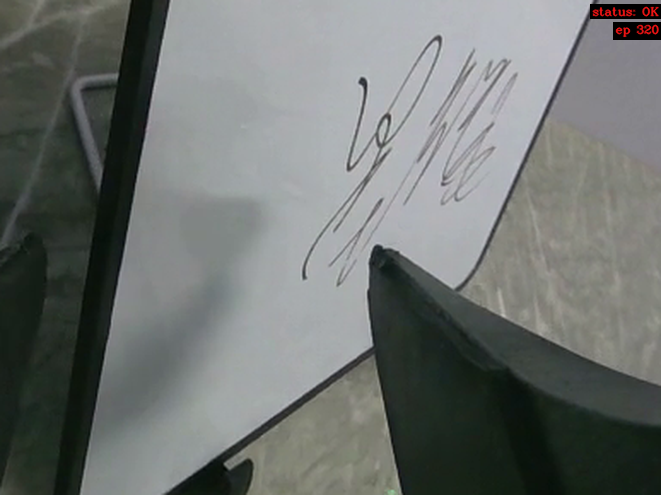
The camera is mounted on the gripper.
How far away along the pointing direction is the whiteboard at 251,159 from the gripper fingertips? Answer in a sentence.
The along-axis distance from the fingertips to the whiteboard at 251,159 works out to 3.2 centimetres.
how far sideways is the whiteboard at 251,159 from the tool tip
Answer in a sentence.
For the fingers to line up with the whiteboard at 251,159, the hand should shift 1.1 centimetres to the right.
